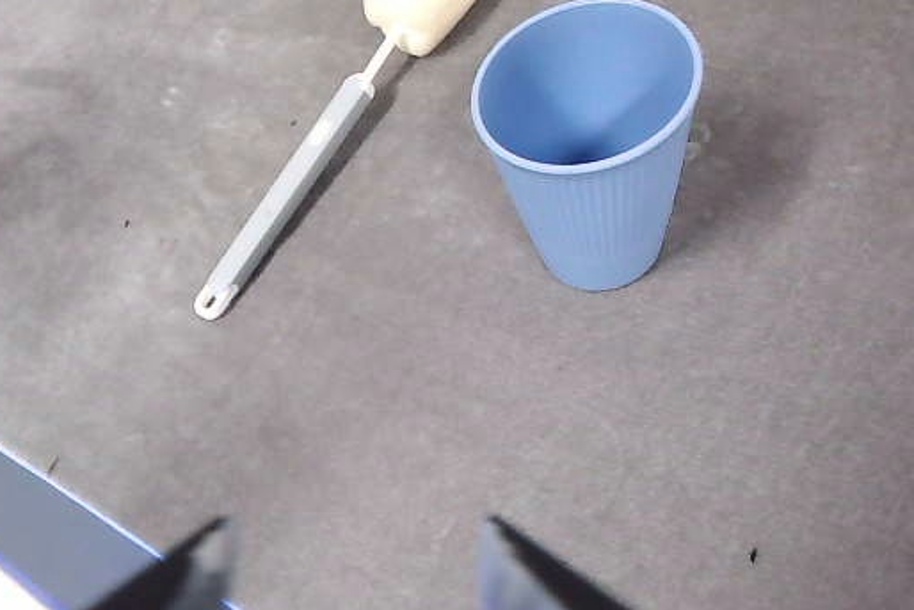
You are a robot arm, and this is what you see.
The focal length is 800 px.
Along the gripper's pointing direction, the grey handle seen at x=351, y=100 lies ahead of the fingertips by 36.8 cm.
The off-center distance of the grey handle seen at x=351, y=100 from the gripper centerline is 0.4 cm to the left.
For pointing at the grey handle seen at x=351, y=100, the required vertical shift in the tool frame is up.
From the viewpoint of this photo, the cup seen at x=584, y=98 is 34.9 cm away.
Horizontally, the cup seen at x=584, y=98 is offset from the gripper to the right.
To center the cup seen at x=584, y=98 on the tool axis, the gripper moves 9.8 cm to the right and 6.1 cm up.
